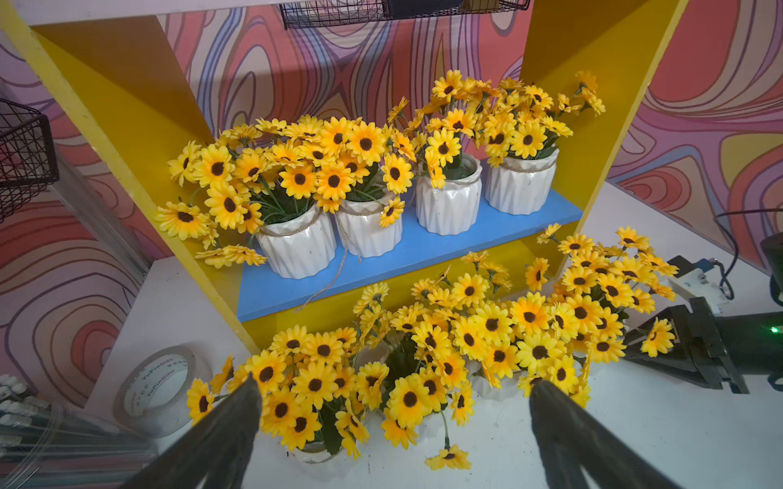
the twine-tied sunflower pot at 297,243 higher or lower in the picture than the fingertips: higher
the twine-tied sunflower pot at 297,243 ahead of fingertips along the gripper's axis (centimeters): 21.6
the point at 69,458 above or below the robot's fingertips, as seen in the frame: below
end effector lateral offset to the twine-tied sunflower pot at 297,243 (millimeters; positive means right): -109
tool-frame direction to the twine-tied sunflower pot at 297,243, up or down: down
